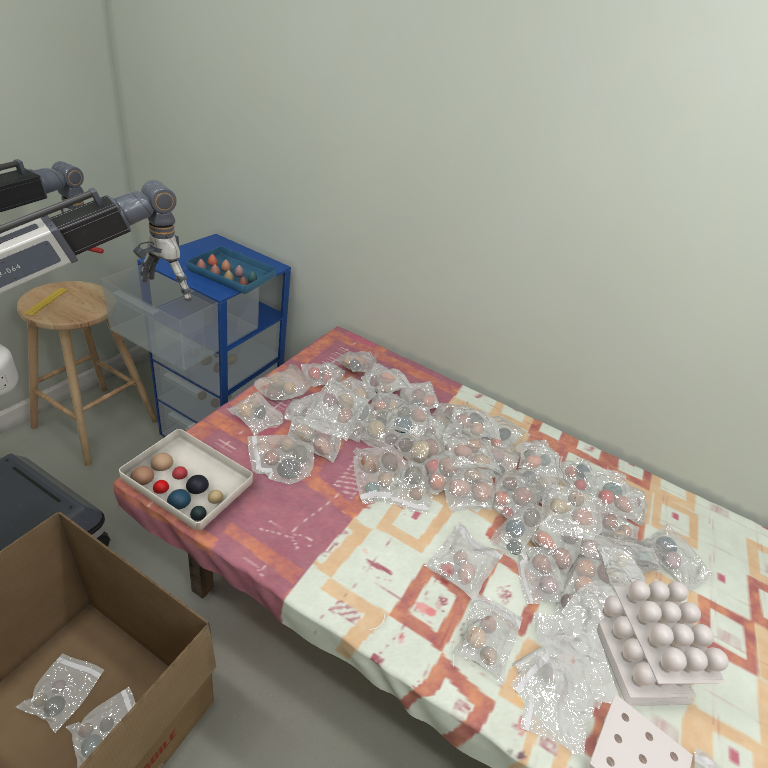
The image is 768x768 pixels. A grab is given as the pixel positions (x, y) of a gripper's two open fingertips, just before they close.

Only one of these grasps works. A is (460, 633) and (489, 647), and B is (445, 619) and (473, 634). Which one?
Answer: A

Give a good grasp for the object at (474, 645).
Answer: [[462, 630], [486, 651]]

